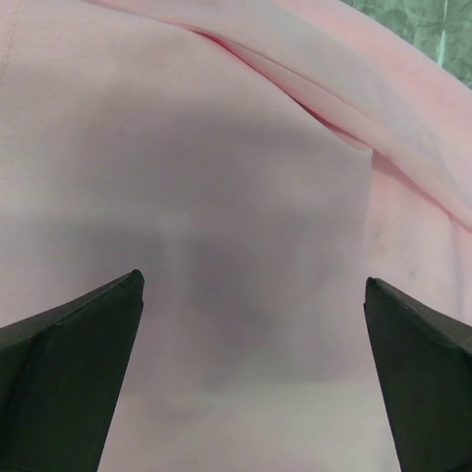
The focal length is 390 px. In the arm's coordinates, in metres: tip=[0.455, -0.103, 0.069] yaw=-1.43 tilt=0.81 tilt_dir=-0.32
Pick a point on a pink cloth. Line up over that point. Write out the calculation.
Pink cloth: at (222, 147)
Where the gripper would land: (214, 256)
Offset right in the picture ≈ 0.005 m
Offset up in the picture ≈ 0.054 m
Picture right, in the arm's axes = (cos(yaw), sin(yaw)) = (cos(-1.43), sin(-1.43)) = (0.140, -0.990)
Picture up, in the arm's axes = (-sin(yaw), cos(yaw)) = (0.990, 0.140)
Move = offset right × picture right + offset up × picture up = 0.005 × (0.140, -0.990) + 0.054 × (0.990, 0.140) = (0.054, 0.003) m
Goal = tip + move = (0.455, -0.103) + (0.054, 0.003) = (0.509, -0.100) m
Distance to move = √(0.054² + 0.003²) = 0.054 m
Lined up already (within 0.02 m)? 0.054 ≥ 0.02, so no
